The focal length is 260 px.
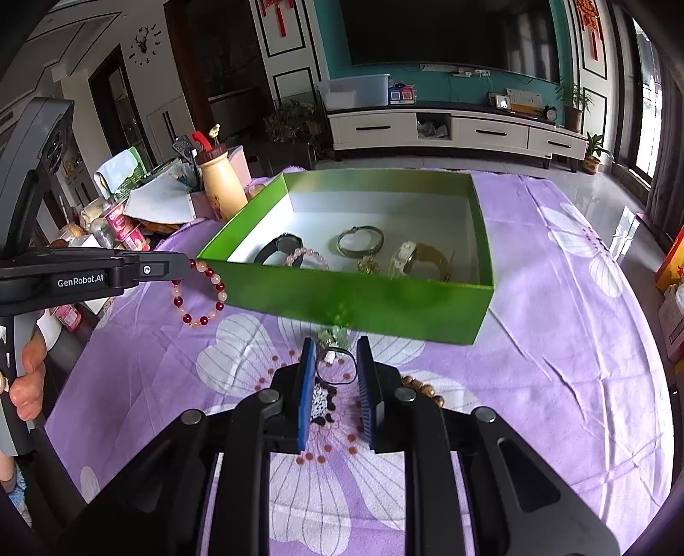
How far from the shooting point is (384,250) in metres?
0.317

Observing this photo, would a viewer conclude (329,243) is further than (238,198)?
No

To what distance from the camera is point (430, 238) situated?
32.0cm

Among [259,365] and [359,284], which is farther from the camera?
[259,365]

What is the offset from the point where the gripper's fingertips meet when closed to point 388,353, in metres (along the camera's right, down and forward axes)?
(0.043, 0.028, 0.090)

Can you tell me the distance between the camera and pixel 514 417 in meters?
0.151

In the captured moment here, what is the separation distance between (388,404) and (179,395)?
23.7 cm

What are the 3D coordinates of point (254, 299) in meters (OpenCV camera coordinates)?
(-0.086, 0.022, 0.263)

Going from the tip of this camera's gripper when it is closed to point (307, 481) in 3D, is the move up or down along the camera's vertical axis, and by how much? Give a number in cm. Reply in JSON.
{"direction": "down", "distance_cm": 11.2}

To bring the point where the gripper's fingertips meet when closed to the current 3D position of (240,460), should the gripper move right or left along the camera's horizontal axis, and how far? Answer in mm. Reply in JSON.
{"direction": "left", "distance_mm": 23}

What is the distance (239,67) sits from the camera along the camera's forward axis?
2641 mm

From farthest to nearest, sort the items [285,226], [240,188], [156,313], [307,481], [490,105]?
[490,105] → [240,188] → [285,226] → [156,313] → [307,481]

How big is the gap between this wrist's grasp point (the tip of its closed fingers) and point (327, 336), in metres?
0.103

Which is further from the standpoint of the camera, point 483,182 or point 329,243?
point 483,182

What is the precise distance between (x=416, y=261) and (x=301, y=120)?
1.875 m

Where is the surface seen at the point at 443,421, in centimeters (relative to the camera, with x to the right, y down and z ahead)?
(2.9, 4.0, 6.1)

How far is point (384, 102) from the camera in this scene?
146.4cm

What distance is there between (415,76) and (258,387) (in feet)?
7.025

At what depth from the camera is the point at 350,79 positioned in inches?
53.55

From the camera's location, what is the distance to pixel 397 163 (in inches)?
64.68

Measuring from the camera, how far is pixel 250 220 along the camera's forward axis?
0.327m

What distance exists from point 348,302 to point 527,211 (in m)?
0.349

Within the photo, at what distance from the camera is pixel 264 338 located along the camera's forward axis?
0.830 feet

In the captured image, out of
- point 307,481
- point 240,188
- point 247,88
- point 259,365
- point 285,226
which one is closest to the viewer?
point 307,481

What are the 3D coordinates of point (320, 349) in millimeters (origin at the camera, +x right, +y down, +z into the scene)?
(-15, 64, 230)

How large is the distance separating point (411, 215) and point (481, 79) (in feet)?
6.477

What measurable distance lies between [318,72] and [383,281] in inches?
83.40
